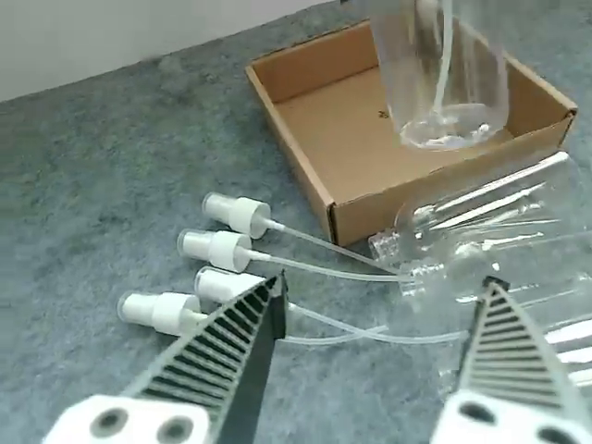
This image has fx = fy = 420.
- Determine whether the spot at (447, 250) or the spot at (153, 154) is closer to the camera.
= spot at (447, 250)
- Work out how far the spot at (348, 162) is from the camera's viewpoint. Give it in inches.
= 11.3
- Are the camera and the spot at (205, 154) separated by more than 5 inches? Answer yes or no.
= Yes
